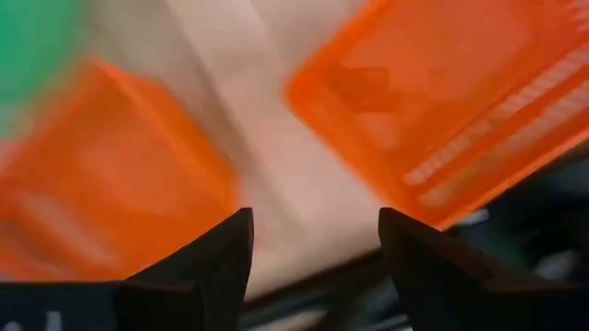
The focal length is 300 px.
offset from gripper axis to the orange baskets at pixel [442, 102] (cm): 8 to the right; 3 up
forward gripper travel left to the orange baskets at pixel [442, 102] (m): 0.09
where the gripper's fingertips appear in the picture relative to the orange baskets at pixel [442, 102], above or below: below
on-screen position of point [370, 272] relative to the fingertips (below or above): below
